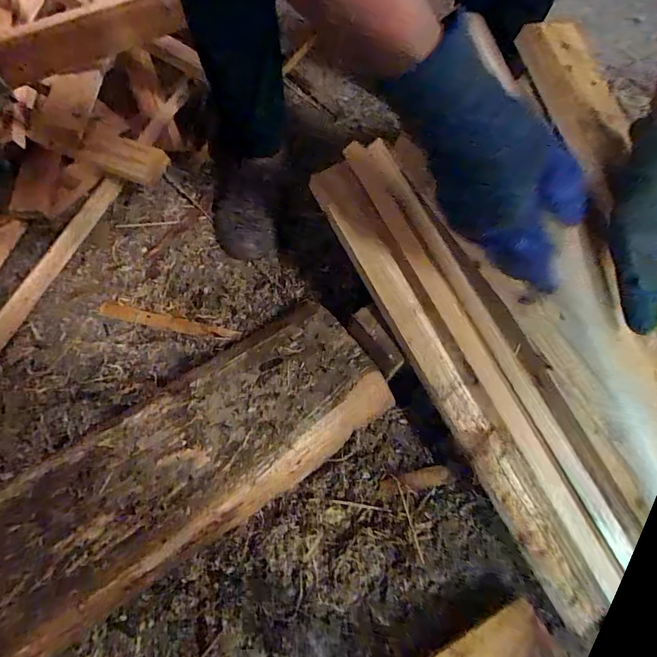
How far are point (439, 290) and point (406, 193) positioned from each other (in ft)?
0.338

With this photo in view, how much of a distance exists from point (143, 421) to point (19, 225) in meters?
0.344

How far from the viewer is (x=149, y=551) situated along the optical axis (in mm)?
342

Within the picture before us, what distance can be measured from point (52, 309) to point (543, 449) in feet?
1.885

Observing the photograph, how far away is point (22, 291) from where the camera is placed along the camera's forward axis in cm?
48.8

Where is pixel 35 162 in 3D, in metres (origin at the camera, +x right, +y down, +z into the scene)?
(-0.388, -0.220, 0.531)

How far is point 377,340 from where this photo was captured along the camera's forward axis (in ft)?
1.367

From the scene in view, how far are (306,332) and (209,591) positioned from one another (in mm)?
263

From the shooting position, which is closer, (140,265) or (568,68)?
(568,68)

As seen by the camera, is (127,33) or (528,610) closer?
(528,610)

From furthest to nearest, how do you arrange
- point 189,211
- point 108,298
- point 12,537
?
point 189,211, point 108,298, point 12,537

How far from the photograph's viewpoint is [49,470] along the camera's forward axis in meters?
0.375

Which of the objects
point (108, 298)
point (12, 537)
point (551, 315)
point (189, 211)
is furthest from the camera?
point (189, 211)

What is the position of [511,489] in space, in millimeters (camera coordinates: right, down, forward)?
(171, 151, 375)

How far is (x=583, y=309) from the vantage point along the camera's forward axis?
35.0 cm

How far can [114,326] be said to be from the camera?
19.48 inches

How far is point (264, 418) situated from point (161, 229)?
325 millimetres

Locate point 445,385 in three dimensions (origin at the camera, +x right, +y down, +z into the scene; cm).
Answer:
(11.4, 5.5, 39.1)

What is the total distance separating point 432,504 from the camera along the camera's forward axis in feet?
1.334

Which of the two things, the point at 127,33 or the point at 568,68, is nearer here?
the point at 568,68

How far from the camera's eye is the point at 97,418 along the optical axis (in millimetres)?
435

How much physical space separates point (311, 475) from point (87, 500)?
0.676 feet

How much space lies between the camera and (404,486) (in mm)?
411
